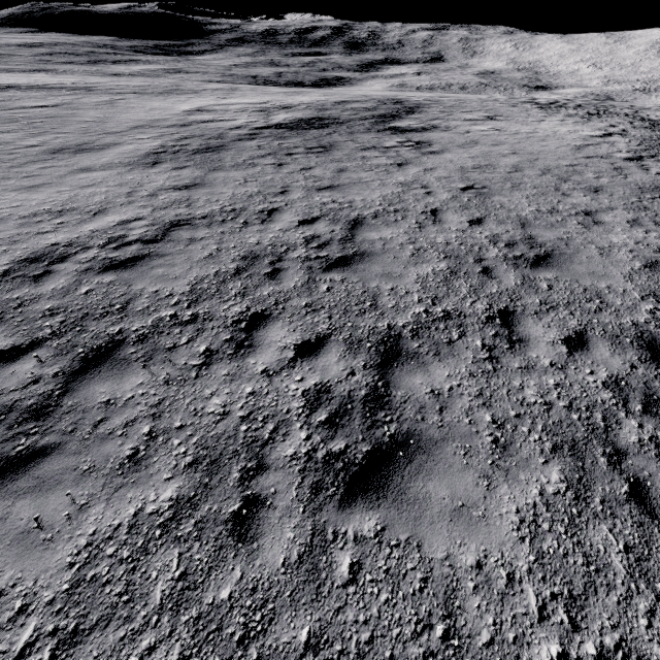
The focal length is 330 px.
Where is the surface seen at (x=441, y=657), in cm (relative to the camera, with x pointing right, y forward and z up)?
(87, 257, -255)

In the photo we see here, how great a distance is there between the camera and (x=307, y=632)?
2643mm

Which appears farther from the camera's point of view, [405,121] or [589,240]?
[405,121]

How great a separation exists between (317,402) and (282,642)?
87.4 inches

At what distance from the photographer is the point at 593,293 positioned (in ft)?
19.9

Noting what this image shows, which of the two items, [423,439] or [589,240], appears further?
[589,240]

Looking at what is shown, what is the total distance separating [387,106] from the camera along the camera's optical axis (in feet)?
73.0

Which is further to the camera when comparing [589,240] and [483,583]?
[589,240]

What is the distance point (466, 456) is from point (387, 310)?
256 centimetres

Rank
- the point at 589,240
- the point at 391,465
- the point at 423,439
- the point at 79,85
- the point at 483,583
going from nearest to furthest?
the point at 483,583
the point at 391,465
the point at 423,439
the point at 589,240
the point at 79,85

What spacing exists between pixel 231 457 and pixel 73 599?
161 centimetres

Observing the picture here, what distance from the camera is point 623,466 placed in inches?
146

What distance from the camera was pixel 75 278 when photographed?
19.3ft

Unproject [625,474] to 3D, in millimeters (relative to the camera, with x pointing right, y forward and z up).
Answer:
(3268, 3650, -1603)

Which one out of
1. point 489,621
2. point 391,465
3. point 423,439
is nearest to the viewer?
point 489,621

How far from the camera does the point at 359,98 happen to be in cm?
2575

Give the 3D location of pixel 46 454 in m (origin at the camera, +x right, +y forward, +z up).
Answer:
(-3.09, 3.60, -1.36)

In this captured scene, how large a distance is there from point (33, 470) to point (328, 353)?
3555 mm

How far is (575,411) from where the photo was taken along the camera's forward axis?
13.8 ft

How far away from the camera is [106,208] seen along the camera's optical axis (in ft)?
26.6

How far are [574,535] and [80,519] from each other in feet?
15.6

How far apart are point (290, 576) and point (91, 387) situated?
11.0ft

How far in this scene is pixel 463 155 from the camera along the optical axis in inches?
501
